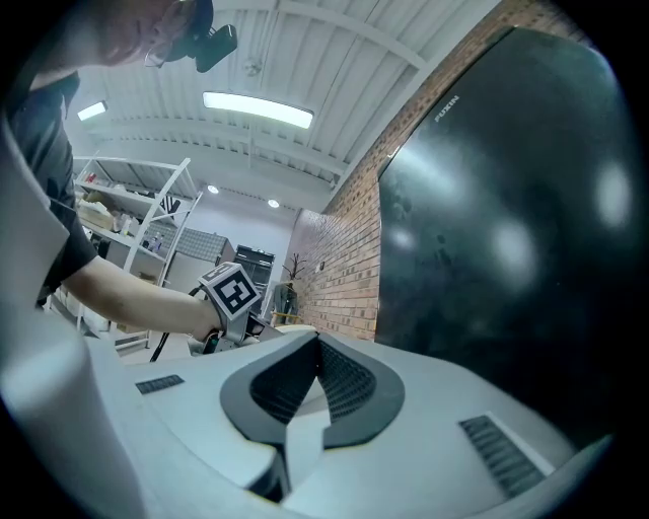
Tell me which of the spot at pixel (387, 230) and the spot at pixel (451, 255) is more distant from the lens. Answer in a sentence.
Answer:
That would be the spot at pixel (387, 230).
Tell me which of the spot at pixel (428, 208) and the spot at pixel (188, 196) is more distant from the lens. Answer in a sentence.
Answer:
That would be the spot at pixel (188, 196).
Tell me which of the spot at pixel (333, 237) and the spot at pixel (211, 261) is more distant from the lens. Answer in a sentence.
Answer:
That would be the spot at pixel (211, 261).
Report the point-to-point distance between the spot at pixel (416, 176) and the spot at pixel (188, 196). Tell me briefly.
Answer:
roughly 244.9 centimeters
What's the range from the camera to the spot at pixel (416, 176)? Answer in a sentence.
Answer:
It's roughly 19.3 centimeters from the lens.
